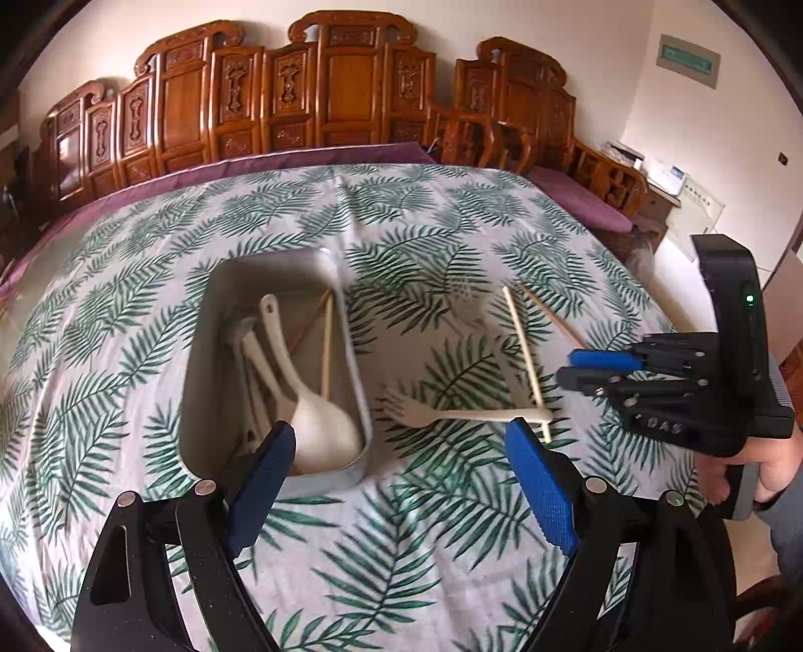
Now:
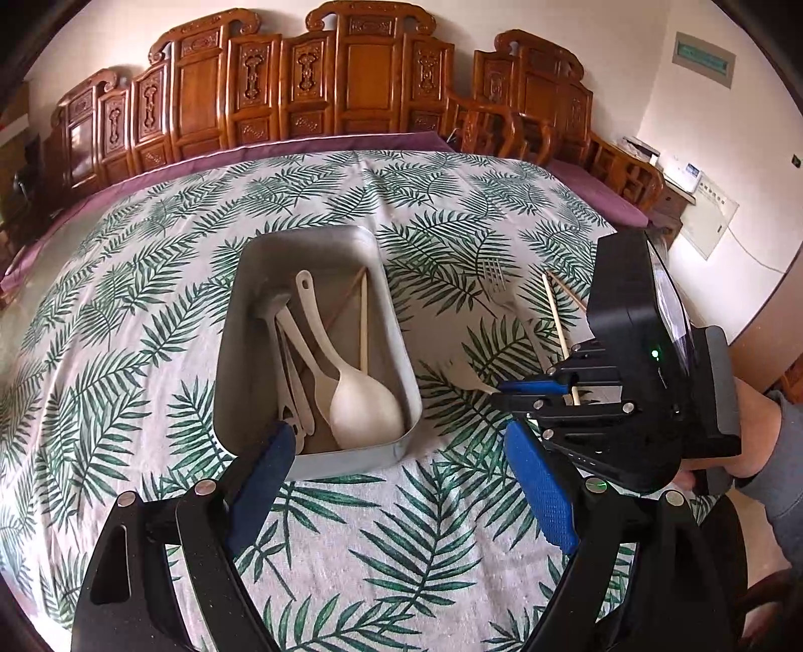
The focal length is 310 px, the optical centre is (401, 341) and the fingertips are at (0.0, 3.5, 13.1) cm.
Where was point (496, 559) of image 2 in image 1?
[456, 580]
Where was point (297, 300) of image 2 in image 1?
[261, 324]
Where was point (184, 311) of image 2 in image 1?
[160, 333]
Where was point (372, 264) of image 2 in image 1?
[336, 286]
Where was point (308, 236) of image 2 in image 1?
[274, 259]
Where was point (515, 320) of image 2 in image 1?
[481, 338]
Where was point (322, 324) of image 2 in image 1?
[286, 347]
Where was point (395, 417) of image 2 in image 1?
[352, 441]
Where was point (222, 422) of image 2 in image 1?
[187, 446]
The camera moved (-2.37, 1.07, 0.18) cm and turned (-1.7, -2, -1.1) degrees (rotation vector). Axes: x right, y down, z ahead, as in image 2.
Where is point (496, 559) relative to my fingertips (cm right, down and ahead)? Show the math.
In image 1: (456, 580)
Lens distortion: too large to triangulate
Depth by eye ≈ 16.1 cm
Right of the camera ≈ 6.3 cm
Down from the camera ≈ 14.5 cm
From the fingertips = (right, down, depth) - fingertips = (6.3, 14.5, 16.1) - (0.0, 3.5, 13.1) = (6.3, 11.0, 3.0) cm
Between the fingers? no
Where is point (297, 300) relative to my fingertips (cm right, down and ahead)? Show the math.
In image 1: (261, 324)
Lens distortion: too large to triangulate
Depth by eye ≈ 27.4 cm
Right of the camera ≈ -9.6 cm
Down from the camera ≈ -3.8 cm
From the fingertips = (right, down, depth) - fingertips = (-9.6, -3.8, 27.4) - (0.0, 3.5, 13.1) = (-9.6, -7.3, 14.3) cm
Between the fingers? no
